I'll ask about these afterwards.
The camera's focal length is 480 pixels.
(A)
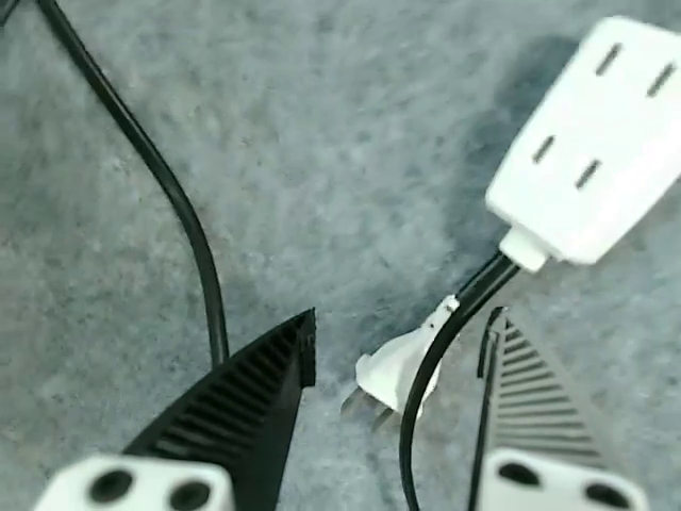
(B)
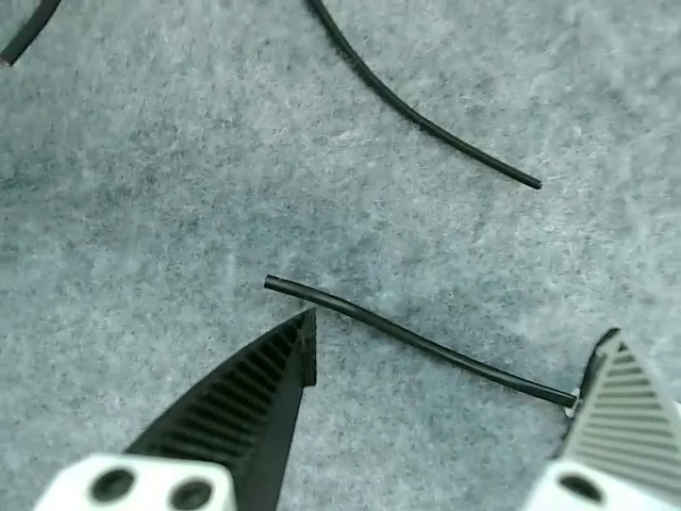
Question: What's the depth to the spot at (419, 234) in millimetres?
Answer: 184 millimeters

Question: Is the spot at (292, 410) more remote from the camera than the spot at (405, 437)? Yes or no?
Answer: no

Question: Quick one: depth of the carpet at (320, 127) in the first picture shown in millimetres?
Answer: 134 millimeters

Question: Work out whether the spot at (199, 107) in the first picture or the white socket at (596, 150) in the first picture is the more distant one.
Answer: the spot at (199, 107) in the first picture

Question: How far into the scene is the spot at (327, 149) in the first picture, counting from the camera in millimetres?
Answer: 136 millimeters

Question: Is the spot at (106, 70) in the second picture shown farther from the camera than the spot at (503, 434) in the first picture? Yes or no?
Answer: yes

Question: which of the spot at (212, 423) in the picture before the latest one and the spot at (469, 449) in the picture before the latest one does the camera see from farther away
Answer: the spot at (469, 449) in the picture before the latest one

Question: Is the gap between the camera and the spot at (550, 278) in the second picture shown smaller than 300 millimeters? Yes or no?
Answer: yes

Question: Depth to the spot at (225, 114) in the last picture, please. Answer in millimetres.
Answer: 182 millimeters

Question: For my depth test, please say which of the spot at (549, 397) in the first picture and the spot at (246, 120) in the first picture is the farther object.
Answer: the spot at (246, 120) in the first picture

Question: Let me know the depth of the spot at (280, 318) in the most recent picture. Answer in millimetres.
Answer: 193 millimeters

